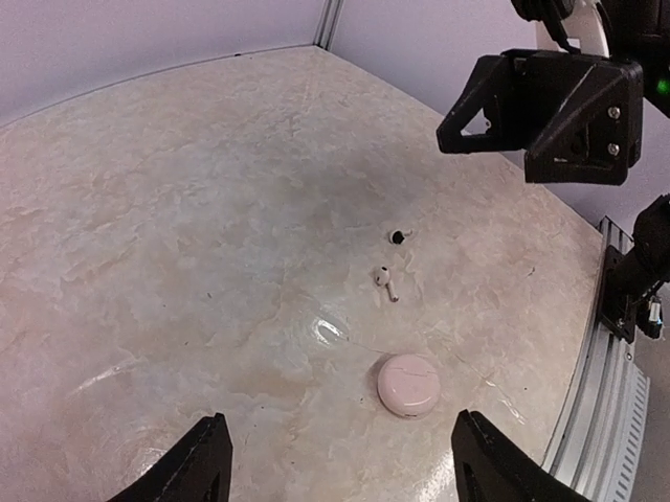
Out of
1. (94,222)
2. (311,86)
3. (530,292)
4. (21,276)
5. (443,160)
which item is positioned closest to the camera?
(21,276)

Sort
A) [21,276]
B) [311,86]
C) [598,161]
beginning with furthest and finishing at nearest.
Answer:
1. [311,86]
2. [21,276]
3. [598,161]

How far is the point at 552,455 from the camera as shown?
249mm

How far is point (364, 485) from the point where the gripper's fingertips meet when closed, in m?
0.158

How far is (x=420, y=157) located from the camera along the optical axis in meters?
0.505

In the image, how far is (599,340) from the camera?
357mm

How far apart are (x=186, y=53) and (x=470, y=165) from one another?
1.722 feet

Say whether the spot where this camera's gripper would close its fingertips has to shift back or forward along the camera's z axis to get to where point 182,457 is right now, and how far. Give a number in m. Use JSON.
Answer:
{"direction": "back", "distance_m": 0.026}

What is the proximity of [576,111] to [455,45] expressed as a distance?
23.78 inches

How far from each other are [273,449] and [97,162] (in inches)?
13.41

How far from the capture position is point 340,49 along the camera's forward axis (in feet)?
2.598

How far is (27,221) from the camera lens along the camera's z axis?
0.878 ft

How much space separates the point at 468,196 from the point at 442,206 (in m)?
0.063

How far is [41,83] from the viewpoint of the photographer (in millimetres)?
382

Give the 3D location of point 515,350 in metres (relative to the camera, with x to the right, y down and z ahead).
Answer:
(0.172, 0.095, 0.317)

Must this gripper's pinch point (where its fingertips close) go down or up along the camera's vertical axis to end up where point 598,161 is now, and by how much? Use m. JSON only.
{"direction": "up", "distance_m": 0.100}

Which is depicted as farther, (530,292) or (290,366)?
(530,292)

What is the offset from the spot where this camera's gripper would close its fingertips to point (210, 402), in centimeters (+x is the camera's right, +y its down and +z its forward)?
(-8.5, 5.0, 13.0)

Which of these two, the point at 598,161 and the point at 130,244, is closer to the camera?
the point at 598,161

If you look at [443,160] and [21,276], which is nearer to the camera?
[21,276]

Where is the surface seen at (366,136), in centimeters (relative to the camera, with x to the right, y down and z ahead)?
(4.3, -16.2, 50.4)

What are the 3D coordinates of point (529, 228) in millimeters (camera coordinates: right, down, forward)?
(267, -32, 465)

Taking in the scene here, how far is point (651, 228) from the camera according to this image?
348 mm

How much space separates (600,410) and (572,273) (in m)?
0.198

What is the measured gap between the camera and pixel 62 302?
23.3 cm

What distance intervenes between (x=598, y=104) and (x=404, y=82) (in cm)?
66.8

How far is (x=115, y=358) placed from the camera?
22.2 cm
